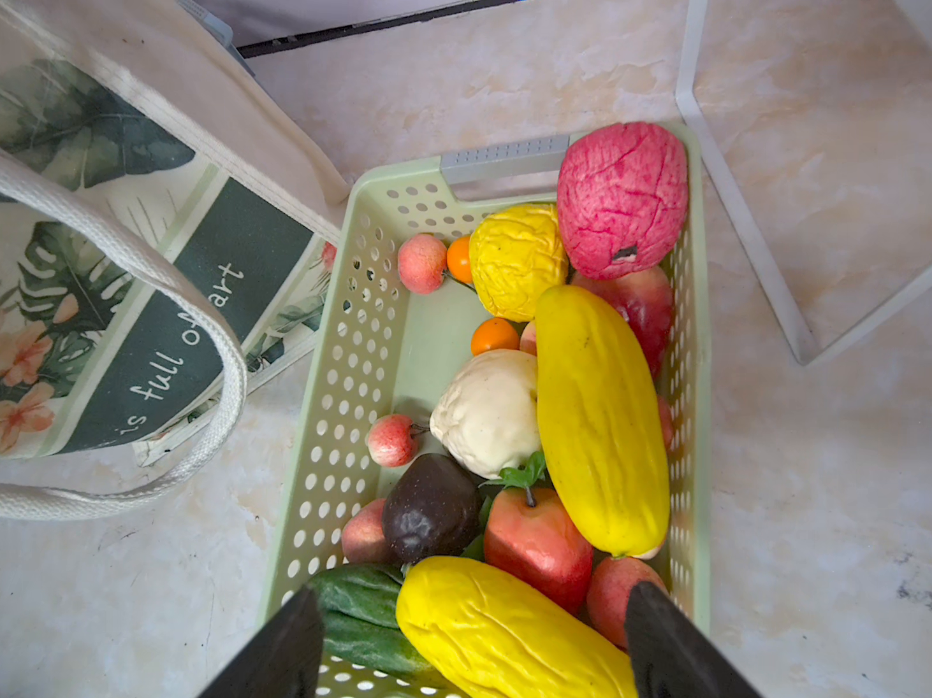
Is the long yellow fruit near x=547, y=675 found to the left or right of the small glossy pink-red round fruit near x=390, y=436 in this wrist-cam image?
right
Hey, can you tell me if the small glossy pink-red round fruit near x=390, y=436 is wider than 5 centimeters?
no
Does sliding the long yellow fruit near x=547, y=675 across to the small glossy pink-red round fruit near x=390, y=436 bring it closer to the camera or take it farther from the camera?
farther
If the small glossy pink-red round fruit near x=390, y=436 is your reference, is the long yellow fruit near x=547, y=675 up or down in this image?
down
